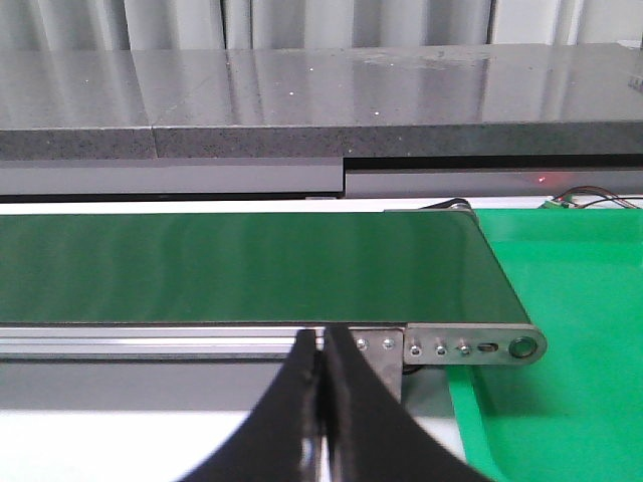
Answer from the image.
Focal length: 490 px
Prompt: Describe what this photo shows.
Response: A flat dark green panel with a metal rail along its near edge sits in the middle of the view. A bright green surface lies to the right, with some thin wires at its far end, and a speckled dark grey slab runs across the back. A blurry dark shape, probably part of the gripper, pokes up from the bottom edge over a white surface.

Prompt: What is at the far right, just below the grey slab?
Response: Some thin wires

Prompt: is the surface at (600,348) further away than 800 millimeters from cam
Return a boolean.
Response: False

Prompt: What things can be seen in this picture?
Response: A dark green panel, a metal rail, a bright green surface, thin wires, a speckled grey slab, a white surface and a blurry dark shape.

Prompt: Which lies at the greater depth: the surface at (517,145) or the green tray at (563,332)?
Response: surface at (517,145)

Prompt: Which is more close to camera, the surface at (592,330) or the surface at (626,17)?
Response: surface at (592,330)

